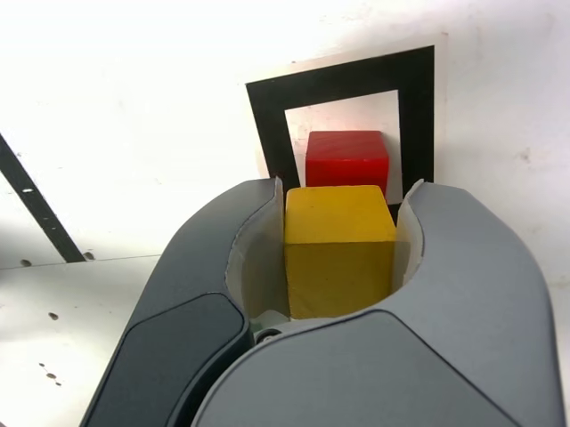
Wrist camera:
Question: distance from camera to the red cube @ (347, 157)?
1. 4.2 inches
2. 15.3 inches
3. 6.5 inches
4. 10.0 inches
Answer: 3

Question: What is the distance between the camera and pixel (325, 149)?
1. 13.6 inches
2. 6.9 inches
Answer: 2

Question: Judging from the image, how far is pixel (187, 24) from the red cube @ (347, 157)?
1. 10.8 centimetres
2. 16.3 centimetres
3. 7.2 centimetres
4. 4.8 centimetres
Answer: 1

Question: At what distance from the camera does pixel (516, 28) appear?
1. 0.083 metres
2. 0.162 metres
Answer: 2

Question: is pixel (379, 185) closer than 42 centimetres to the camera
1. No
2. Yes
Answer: 2

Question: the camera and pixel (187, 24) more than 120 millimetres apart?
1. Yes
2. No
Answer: 1

